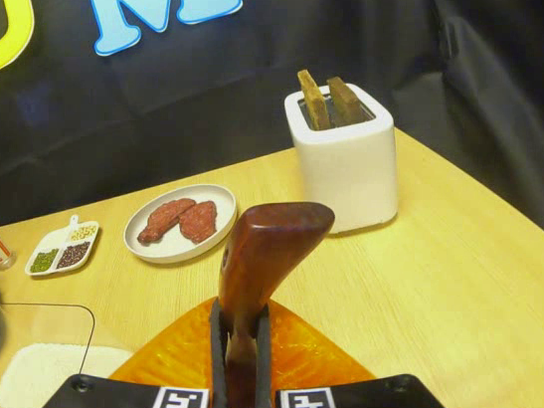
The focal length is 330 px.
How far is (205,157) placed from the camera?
76.2 cm

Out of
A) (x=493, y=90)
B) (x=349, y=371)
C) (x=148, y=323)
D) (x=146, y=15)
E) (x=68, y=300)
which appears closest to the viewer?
(x=349, y=371)

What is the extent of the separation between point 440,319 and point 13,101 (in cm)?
92.9

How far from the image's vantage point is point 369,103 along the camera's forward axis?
0.376m

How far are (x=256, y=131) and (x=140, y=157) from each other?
0.293 m

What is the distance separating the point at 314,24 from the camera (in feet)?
2.155

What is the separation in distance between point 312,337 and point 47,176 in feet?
2.691

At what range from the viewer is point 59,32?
503 mm

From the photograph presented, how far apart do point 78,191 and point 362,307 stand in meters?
0.736

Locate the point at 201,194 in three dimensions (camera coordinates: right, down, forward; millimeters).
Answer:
(-130, -18, 577)

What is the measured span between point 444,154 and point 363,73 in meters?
0.353

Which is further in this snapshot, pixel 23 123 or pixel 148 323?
pixel 23 123

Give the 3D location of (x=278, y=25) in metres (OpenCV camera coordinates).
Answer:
(0.025, -0.470, 0.637)

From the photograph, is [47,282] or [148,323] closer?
[148,323]

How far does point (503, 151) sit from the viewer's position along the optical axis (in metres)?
0.622

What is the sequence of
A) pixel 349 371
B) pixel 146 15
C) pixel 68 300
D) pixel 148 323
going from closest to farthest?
1. pixel 349 371
2. pixel 148 323
3. pixel 68 300
4. pixel 146 15

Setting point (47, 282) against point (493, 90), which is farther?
point (493, 90)

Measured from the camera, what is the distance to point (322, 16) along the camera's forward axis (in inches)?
25.60

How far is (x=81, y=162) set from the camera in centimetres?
68.0

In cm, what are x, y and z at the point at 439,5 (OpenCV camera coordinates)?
(51.6, -62.8, 66.2)

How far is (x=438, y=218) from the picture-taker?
14.99 inches

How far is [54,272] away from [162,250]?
0.219m

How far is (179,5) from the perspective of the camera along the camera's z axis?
555 mm
